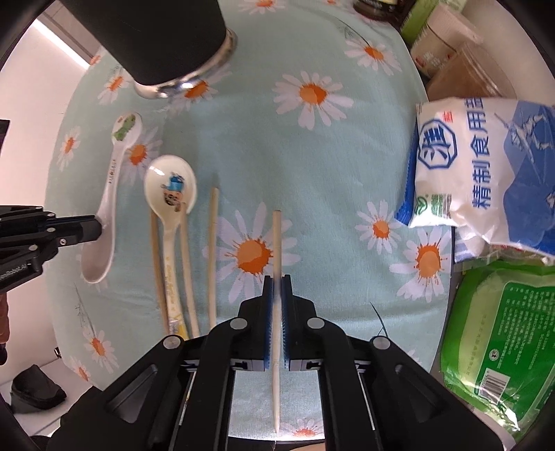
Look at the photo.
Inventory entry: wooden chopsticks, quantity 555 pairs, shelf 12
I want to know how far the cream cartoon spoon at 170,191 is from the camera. Approximately 14.2 cm
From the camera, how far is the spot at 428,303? Approximately 13.3 cm
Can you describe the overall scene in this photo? Black gripper fingers reach over a surface covered with a green-blue cloth printed with daisies. Thin wooden sticks and pale spoon-like utensils lie on the cloth, and another black gripper is at the left edge. A dark cylindrical container is at the top, and colourful plastic packages and some jars are along the right side.
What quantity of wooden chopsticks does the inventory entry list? The entry lists 555 pairs of wooden chopsticks.
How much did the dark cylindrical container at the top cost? Can't tell from the photo.
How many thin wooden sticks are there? Four.
